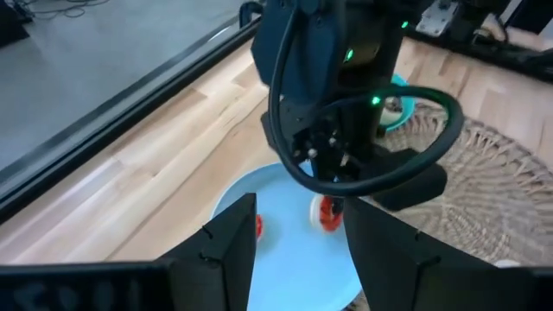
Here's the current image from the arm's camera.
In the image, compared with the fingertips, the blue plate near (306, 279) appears lower.
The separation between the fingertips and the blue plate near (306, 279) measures 22 centimeters.
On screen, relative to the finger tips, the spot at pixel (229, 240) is lower.
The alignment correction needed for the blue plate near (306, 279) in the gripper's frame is 2 centimeters to the right and 17 centimeters down.
